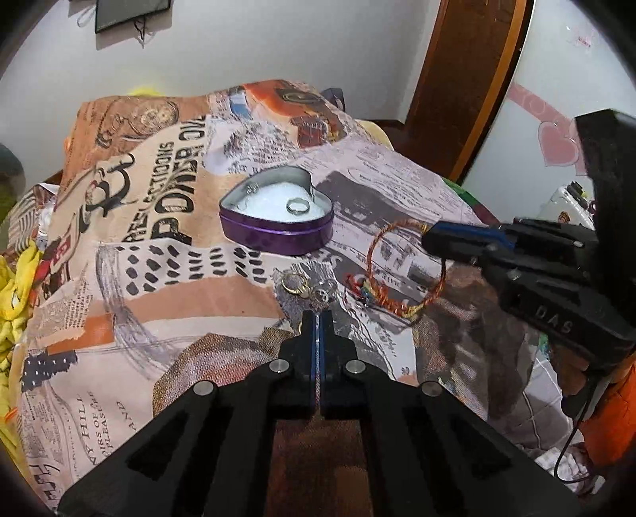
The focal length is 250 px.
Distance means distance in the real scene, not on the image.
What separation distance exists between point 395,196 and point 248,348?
23.6 cm

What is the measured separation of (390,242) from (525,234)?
12.8cm

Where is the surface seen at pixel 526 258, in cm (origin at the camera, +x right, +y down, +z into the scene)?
(10.6, 0.1, 9.1)

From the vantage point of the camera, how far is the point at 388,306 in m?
0.182

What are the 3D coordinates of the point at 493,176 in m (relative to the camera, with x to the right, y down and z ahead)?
(0.852, -0.389, 0.924)

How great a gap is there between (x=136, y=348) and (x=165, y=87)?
4.635 ft

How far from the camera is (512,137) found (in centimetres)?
75.1

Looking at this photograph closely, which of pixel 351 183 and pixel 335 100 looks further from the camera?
pixel 335 100

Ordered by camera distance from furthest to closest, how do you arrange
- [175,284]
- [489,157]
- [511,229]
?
[489,157], [175,284], [511,229]

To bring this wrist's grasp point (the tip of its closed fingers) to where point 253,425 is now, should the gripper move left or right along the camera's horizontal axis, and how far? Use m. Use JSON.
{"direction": "left", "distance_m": 0.016}

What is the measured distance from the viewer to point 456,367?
14.4 centimetres

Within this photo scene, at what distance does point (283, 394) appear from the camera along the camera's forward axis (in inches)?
2.63

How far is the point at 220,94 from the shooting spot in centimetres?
64.2

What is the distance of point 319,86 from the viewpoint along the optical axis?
1381mm

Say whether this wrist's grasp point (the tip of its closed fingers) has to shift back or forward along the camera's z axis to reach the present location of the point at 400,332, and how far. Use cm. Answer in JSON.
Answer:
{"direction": "forward", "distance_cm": 3.4}

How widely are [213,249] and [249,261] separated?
3.4 centimetres

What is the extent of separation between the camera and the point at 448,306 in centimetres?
18.2

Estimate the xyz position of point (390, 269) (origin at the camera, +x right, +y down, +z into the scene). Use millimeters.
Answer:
(62, 11, 206)

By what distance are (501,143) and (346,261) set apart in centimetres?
116.9

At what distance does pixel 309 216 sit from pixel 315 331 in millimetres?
124

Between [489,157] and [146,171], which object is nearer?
[146,171]

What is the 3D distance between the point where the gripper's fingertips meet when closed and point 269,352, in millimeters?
38

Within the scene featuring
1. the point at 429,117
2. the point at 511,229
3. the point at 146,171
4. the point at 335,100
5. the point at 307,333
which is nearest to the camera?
the point at 307,333

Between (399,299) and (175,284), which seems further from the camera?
(399,299)

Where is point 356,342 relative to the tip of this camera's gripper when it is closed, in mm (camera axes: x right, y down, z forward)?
(26, 24, 28)

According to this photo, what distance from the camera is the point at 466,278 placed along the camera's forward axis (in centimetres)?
20.2

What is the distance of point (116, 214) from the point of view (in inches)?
7.28
